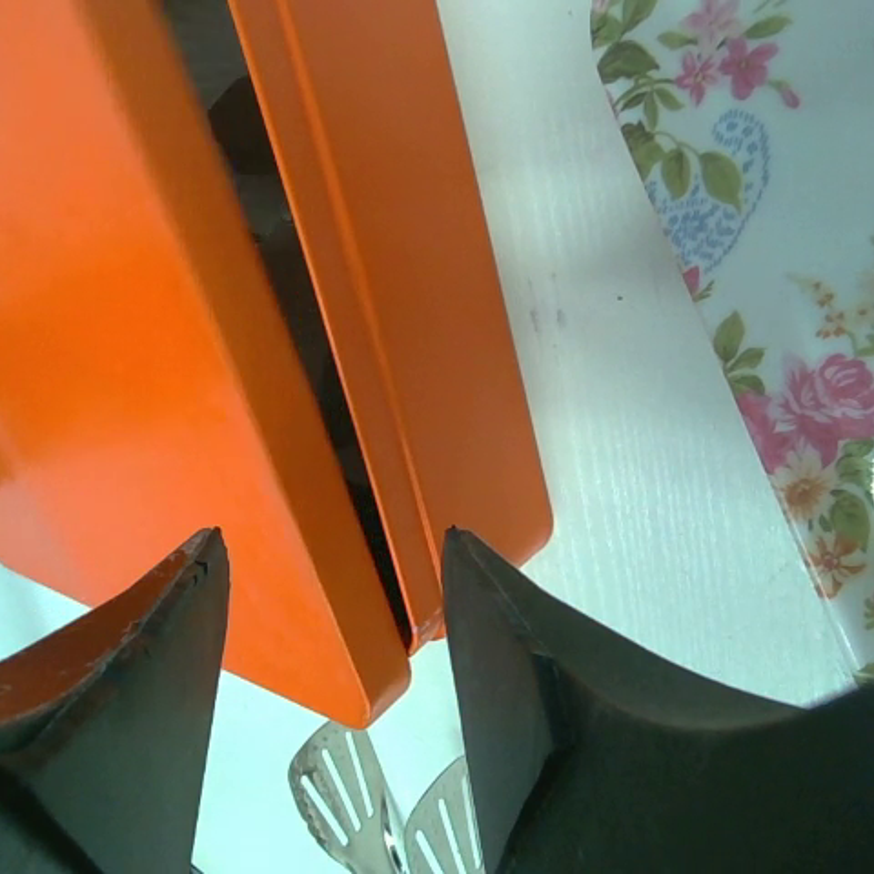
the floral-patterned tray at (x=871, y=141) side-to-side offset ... 3.7 inches to the right.
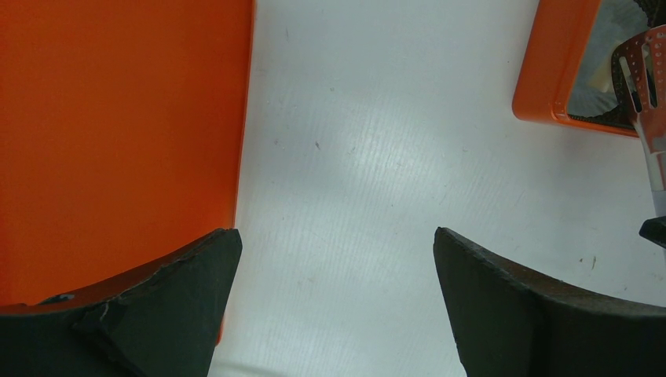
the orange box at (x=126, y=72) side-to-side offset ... 6.3 inches to the left.
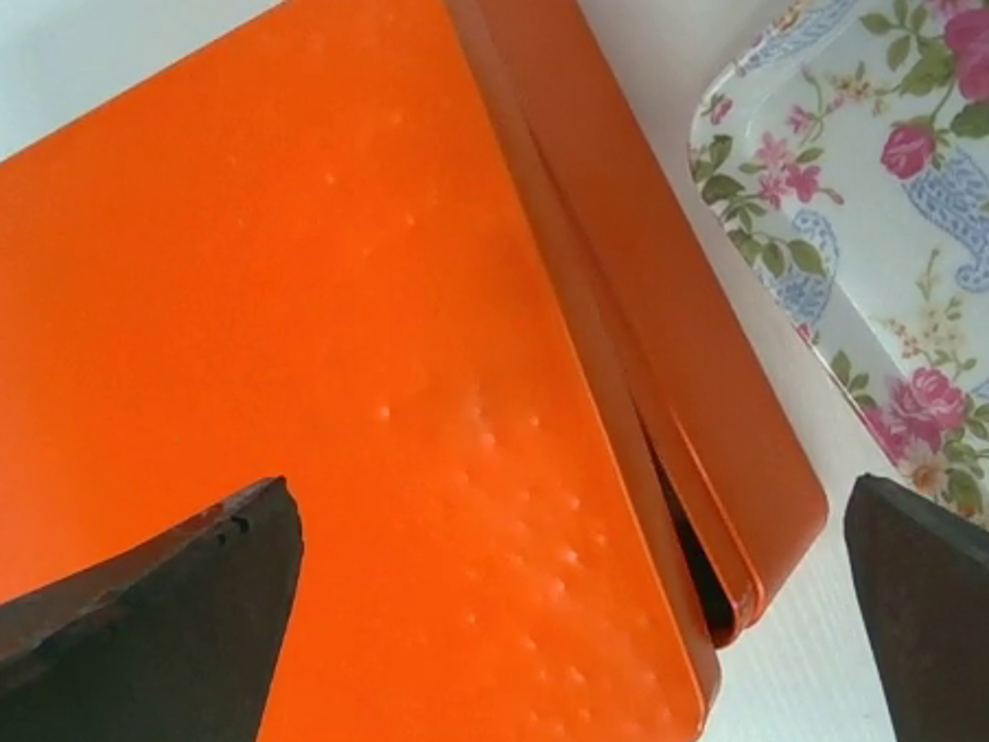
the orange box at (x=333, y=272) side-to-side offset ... 2.3 inches to the left.
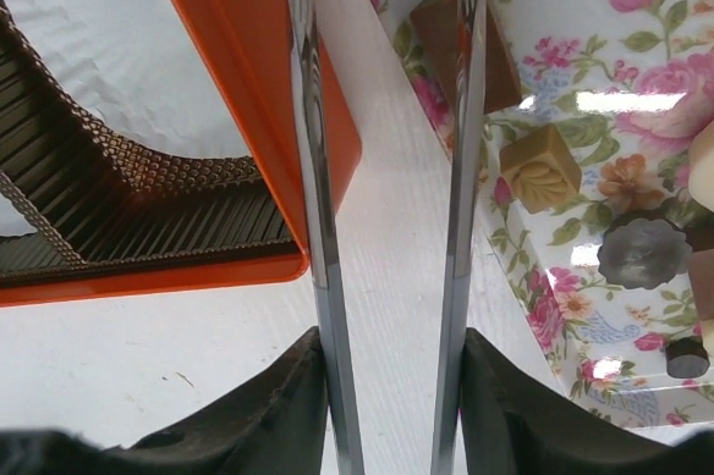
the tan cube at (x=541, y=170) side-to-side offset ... 1.8 inches to the right.
